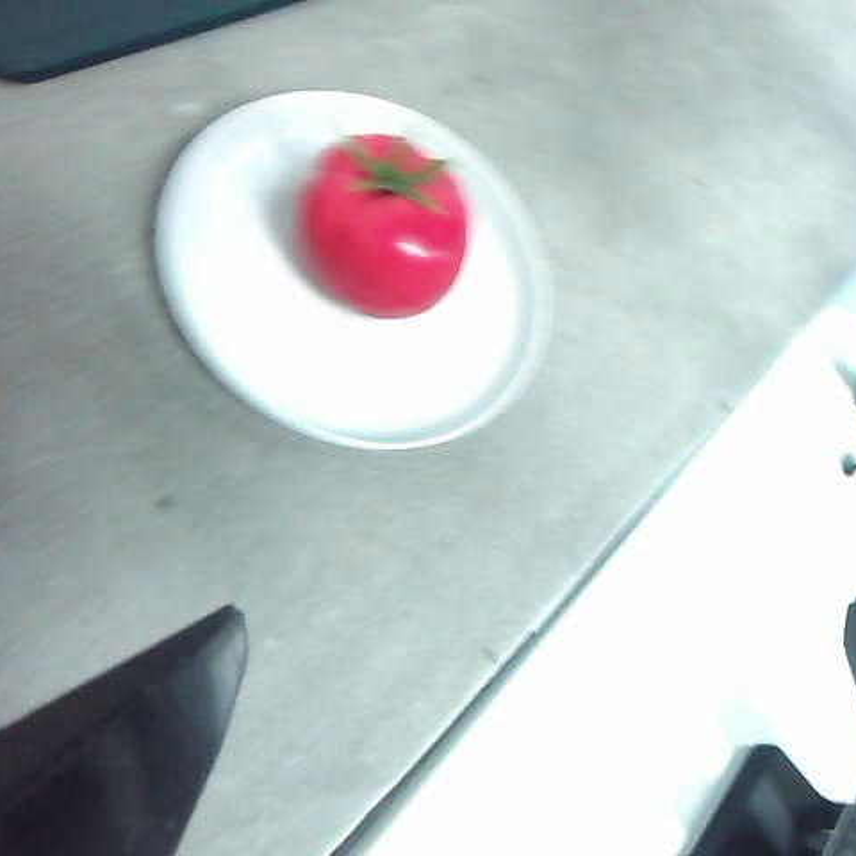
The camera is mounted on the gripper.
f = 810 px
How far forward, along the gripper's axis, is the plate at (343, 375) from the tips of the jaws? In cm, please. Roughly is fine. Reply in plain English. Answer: I'd say 27 cm.
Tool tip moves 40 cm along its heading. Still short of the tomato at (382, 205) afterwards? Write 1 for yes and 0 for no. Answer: 0
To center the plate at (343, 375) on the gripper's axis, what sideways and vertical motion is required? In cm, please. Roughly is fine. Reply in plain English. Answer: It's 10 cm to the left and 4 cm down.
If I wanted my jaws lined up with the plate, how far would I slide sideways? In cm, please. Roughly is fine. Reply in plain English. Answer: 10 cm to the left.
